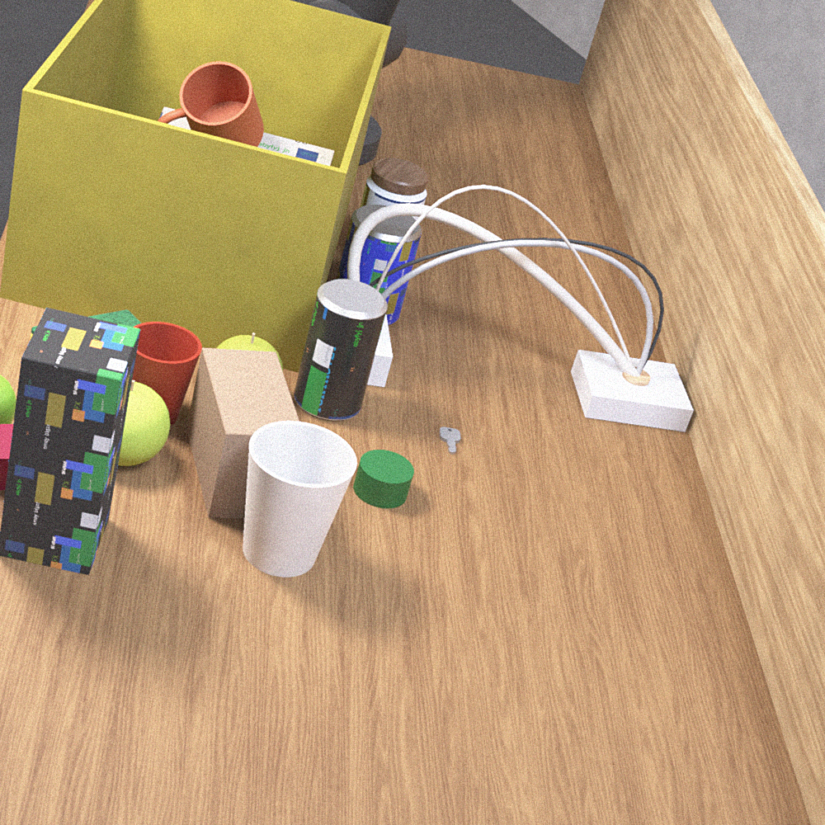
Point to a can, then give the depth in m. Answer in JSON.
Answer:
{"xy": [340, 350], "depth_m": 1.485}

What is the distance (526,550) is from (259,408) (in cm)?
27.3

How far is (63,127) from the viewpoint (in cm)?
147.3

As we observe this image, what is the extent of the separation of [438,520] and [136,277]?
380mm

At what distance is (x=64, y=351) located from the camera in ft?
3.895

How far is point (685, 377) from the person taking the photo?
1710 mm

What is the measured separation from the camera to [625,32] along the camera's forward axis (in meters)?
2.213

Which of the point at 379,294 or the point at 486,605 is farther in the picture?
the point at 379,294

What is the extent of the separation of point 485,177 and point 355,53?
31.3 centimetres

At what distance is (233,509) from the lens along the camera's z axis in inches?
54.01

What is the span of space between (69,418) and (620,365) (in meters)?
0.663

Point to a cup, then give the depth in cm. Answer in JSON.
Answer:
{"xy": [288, 506], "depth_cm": 127.8}

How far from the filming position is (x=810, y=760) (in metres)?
1.256

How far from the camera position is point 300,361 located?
5.194 ft

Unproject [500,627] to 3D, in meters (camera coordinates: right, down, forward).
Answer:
(0.073, 0.178, 1.342)

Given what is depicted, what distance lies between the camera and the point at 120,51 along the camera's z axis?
6.054 ft

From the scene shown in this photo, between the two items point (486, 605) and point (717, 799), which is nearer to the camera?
point (717, 799)

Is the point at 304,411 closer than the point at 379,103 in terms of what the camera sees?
Yes

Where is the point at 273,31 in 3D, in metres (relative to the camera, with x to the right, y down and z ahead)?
(-0.156, -0.427, 1.816)
